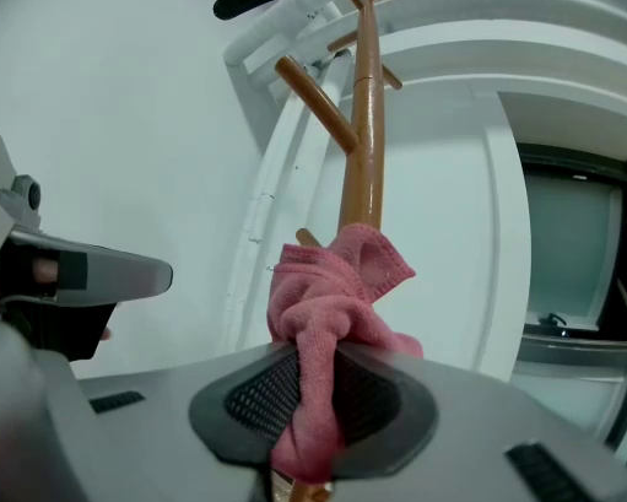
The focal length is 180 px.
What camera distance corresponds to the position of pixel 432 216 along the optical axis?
1.521ft

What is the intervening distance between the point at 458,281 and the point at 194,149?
3.339 feet

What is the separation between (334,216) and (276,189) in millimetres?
221

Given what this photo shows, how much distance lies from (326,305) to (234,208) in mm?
862

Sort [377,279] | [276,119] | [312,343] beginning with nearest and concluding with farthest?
[312,343], [377,279], [276,119]

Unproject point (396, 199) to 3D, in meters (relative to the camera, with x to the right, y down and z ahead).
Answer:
(0.259, -0.161, 0.536)

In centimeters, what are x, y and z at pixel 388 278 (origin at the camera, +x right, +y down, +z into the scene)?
(4.7, 1.7, 11.0)

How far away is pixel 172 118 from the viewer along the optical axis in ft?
1.744

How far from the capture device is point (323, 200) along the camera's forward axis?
0.694 m

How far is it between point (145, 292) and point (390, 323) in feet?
1.701

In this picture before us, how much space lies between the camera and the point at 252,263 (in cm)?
53.7

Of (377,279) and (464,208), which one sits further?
(464,208)

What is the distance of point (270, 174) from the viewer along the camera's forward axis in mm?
572

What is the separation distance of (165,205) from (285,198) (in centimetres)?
49.5

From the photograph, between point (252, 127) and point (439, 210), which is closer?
point (439, 210)

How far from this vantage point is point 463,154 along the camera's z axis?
17.06 inches

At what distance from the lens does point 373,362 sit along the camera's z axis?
73 millimetres

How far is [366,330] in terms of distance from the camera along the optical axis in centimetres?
9.5

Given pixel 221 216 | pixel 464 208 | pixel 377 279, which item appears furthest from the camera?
pixel 221 216

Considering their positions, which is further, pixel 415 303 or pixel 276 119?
pixel 276 119

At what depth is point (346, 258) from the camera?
111mm

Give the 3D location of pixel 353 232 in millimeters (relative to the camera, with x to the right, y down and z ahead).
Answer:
(25, -12, 114)

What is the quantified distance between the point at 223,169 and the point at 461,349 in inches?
41.86
